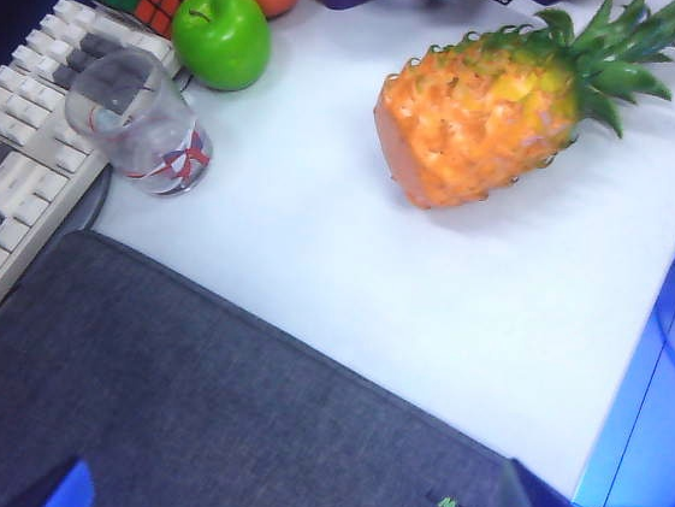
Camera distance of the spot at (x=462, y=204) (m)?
Around 0.392 metres.
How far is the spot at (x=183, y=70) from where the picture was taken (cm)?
It's roughly 50.2 centimetres from the lens.
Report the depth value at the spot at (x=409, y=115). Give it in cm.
Roughly 32.0 centimetres.
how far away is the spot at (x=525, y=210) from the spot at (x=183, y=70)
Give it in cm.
My estimate is 32.9 centimetres.
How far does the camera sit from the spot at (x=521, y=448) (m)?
Its depth is about 0.318 metres.
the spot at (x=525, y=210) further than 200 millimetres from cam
yep
